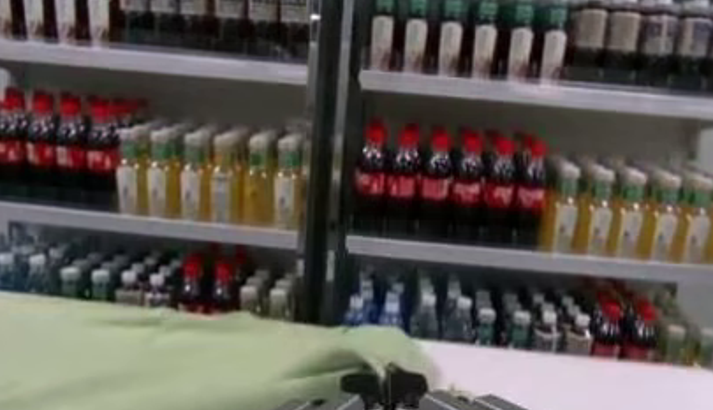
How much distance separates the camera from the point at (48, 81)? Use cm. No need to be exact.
approx. 164cm
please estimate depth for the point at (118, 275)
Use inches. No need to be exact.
approx. 56in
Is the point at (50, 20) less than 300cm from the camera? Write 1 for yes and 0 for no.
1
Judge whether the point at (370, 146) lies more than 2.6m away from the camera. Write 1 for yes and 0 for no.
0
